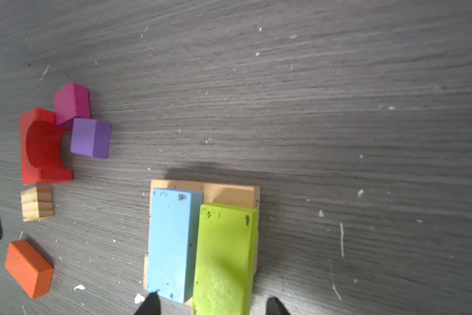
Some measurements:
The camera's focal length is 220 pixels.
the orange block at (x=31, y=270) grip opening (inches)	1.4
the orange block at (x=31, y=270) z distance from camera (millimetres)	218
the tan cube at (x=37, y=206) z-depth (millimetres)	216
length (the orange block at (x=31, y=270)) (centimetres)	6.5
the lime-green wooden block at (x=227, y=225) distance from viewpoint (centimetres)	11.6
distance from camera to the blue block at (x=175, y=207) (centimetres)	13.0
